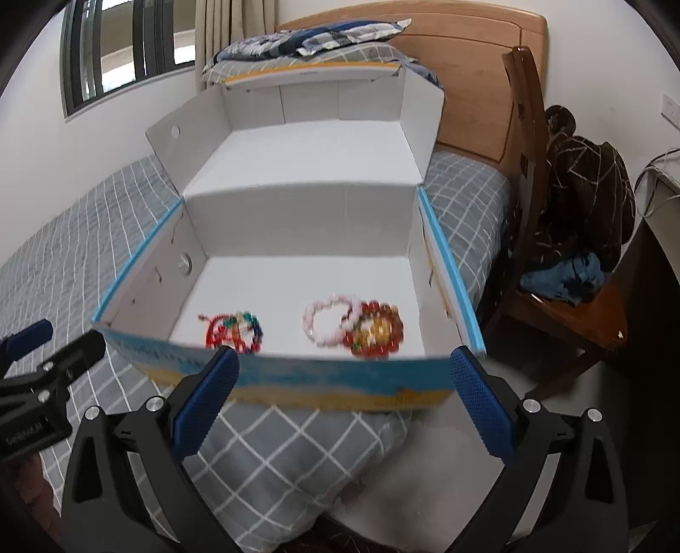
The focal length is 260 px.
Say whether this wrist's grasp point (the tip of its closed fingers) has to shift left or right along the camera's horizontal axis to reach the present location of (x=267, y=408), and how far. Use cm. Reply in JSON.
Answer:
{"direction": "left", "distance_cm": 8.1}

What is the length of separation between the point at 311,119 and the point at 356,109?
0.089 meters

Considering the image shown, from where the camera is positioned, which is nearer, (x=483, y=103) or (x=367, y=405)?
(x=367, y=405)

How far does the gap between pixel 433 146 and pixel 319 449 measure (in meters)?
0.339

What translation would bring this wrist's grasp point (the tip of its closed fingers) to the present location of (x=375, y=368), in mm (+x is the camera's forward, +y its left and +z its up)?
(29, -16, -21)

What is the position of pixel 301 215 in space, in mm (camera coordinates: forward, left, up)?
(339, 61, 83)

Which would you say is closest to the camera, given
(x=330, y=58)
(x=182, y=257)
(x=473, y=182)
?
(x=182, y=257)

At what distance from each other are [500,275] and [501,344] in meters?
0.421

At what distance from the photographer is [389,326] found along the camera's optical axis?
29.3 cm

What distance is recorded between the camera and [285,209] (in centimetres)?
33.3

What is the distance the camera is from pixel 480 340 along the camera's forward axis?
15.4cm

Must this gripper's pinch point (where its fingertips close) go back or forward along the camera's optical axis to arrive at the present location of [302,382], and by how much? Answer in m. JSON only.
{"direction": "forward", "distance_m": 0.050}

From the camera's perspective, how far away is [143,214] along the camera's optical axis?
1.920ft

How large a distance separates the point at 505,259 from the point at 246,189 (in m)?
0.554

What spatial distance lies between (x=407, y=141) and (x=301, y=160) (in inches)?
6.88

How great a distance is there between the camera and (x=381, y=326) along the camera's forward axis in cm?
29.5

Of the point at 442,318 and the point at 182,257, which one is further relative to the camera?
the point at 182,257

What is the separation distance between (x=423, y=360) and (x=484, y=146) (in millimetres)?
800

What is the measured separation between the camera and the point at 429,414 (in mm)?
718

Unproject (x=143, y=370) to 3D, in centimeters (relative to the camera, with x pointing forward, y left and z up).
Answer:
(21.7, 23.1, -10.5)

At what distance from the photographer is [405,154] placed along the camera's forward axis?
34.7 centimetres

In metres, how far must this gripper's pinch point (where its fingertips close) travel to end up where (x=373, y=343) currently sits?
0.155

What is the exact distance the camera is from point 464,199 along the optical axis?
1.643 feet

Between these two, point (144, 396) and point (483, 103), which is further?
point (483, 103)

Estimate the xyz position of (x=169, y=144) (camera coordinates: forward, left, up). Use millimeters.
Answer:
(269, 249, 186)

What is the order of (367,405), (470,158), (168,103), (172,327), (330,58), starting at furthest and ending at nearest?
(168,103) > (470,158) > (330,58) > (172,327) > (367,405)

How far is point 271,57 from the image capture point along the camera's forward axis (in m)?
0.512
